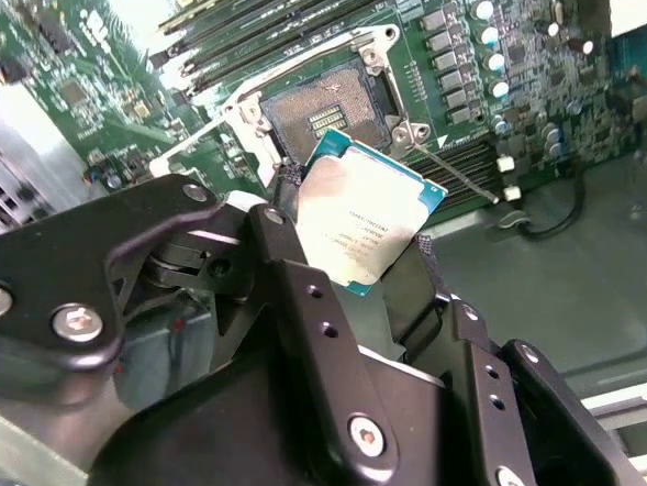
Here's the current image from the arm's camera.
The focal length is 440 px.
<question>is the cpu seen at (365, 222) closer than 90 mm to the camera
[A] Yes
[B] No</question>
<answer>B</answer>
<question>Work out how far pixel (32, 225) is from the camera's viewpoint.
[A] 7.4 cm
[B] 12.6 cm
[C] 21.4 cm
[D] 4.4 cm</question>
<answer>A</answer>
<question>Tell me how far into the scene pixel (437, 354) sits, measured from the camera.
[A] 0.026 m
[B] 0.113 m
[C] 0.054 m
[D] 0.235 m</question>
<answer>B</answer>
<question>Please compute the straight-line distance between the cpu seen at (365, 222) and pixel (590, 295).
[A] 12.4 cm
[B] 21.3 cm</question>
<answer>A</answer>
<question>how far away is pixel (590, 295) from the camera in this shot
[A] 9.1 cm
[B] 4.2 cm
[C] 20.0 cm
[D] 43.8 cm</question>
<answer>C</answer>
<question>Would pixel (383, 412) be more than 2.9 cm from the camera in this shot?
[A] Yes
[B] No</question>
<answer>A</answer>
